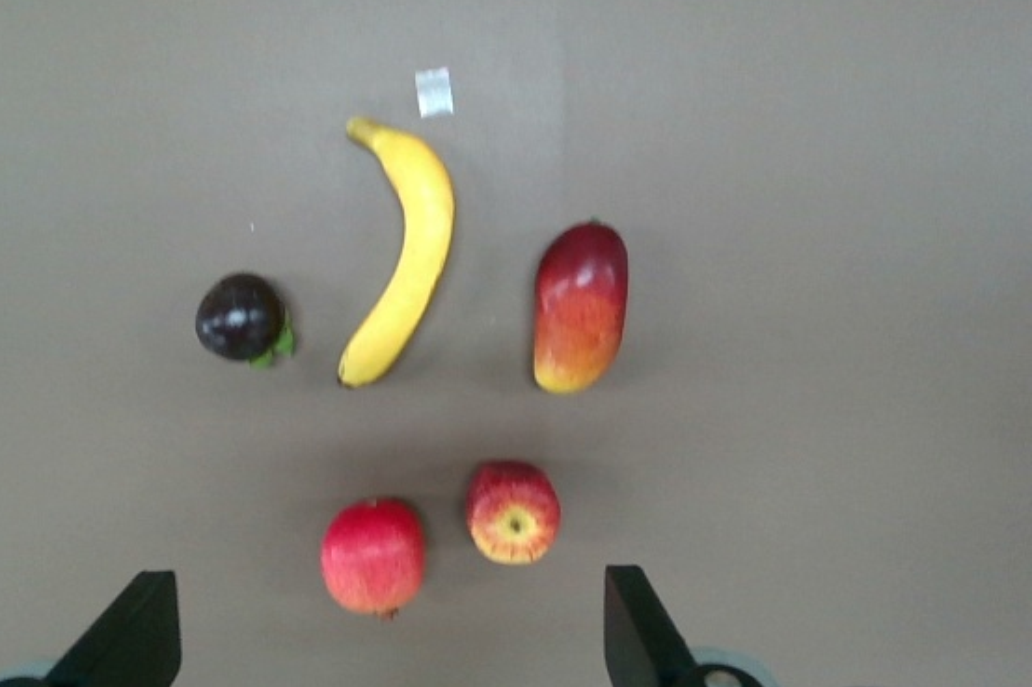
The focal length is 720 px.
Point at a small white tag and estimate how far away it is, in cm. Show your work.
Pixel: (433, 90)
Edges: (431, 69), (437, 115)
Size in pixels = sqrt((437 - 431)**2 + (115 - 69)**2) = 46 px
True size ~ 3.3 cm
Depth = focal length * true size / size in pixels = 720 * 3.3 / 46 = 51.7 cm
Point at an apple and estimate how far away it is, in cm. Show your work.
Pixel: (513, 507)
Edges: (513, 460), (513, 563)
Size in pixels = 563 - 460 = 103 px
True size ~ 7.1 cm
Depth = focal length * true size / size in pixels = 720 * 7.1 / 103 = 49.6 cm
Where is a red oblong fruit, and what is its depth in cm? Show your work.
Pixel: (582, 265)
Edges: (578, 390), (583, 225)
Size in pixels = sqrt((583 - 578)**2 + (390 - 225)**2) = 165 px
True size ~ 11.4 cm
Depth = focal length * true size / size in pixels = 720 * 11.4 / 165 = 49.7 cm
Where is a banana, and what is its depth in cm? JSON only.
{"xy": [418, 174], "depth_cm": 48.9}
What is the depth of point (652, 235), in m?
0.527
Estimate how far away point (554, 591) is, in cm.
57.0
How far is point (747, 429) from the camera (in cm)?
54.9
